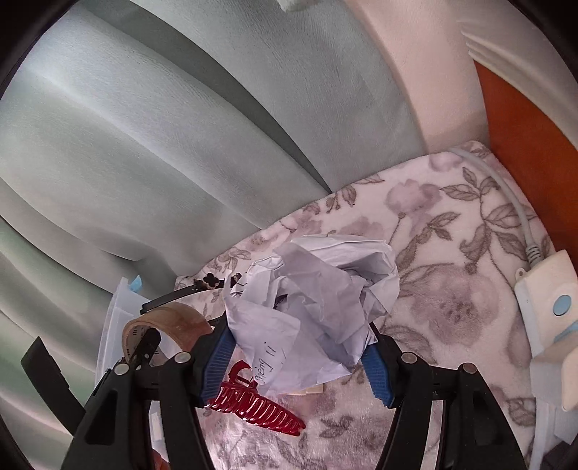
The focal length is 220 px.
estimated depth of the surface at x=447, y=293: 14 cm
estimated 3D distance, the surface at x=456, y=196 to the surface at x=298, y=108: 17 cm
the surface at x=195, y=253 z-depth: 38 cm
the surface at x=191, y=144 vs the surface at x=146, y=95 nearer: the surface at x=146, y=95
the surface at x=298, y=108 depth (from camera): 16 cm
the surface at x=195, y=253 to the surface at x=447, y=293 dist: 38 cm
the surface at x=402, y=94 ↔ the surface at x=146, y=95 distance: 24 cm
